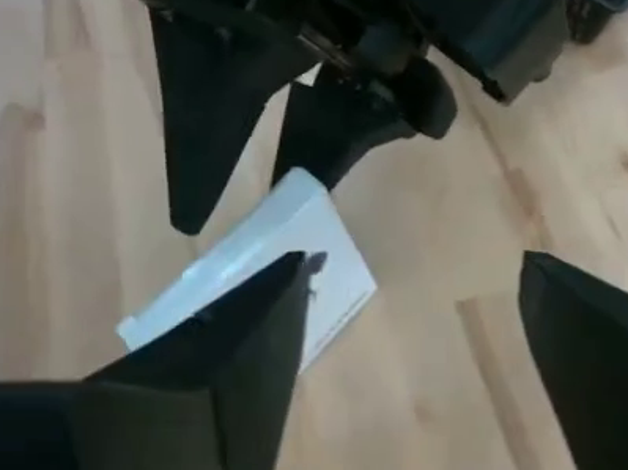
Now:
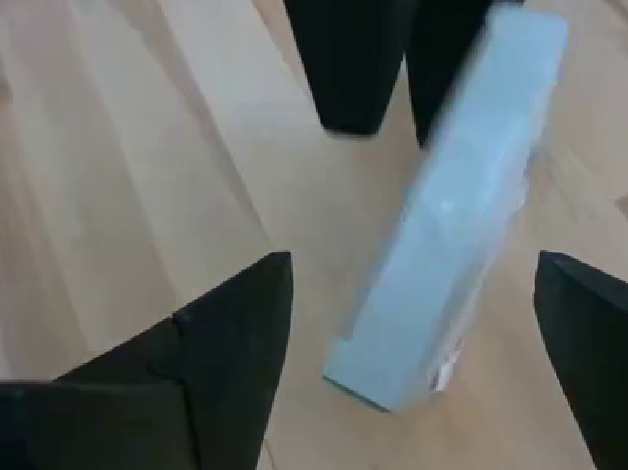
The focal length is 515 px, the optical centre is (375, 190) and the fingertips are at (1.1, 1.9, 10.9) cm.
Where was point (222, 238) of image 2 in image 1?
[166, 259]
